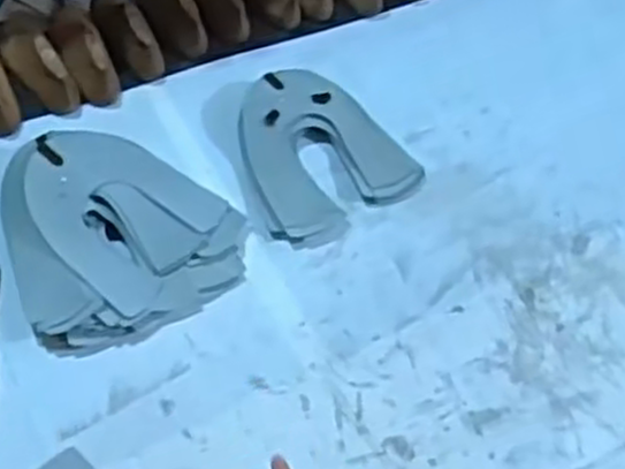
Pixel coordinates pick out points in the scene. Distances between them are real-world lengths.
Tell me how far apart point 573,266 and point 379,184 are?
20.3cm

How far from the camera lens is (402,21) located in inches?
40.84

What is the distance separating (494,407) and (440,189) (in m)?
0.231

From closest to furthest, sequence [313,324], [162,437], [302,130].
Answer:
[162,437] < [313,324] < [302,130]

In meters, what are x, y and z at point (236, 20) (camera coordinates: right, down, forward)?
(-0.082, -0.230, 0.934)

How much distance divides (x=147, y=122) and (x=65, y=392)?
0.998 ft

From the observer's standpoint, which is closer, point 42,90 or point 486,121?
point 42,90

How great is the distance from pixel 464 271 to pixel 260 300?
0.642 ft

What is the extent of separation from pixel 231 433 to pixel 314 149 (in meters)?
0.310

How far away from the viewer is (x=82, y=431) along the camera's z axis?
2.311 feet

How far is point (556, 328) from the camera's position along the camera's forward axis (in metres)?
0.821

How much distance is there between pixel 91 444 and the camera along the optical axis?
699 millimetres

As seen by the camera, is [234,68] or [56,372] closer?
[56,372]

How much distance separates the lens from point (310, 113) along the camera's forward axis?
0.897m

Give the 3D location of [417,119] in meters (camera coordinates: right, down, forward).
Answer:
(0.112, -0.124, 0.949)

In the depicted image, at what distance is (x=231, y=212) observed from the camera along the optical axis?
0.825 metres

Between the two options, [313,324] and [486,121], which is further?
[486,121]

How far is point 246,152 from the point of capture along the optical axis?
870 millimetres

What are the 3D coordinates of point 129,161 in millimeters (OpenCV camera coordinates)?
(-169, -67, 800)

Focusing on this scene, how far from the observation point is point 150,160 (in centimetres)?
80.8

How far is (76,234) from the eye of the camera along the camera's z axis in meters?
0.762

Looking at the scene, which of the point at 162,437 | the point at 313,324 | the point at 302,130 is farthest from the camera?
the point at 302,130

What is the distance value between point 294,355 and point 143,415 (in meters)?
0.140
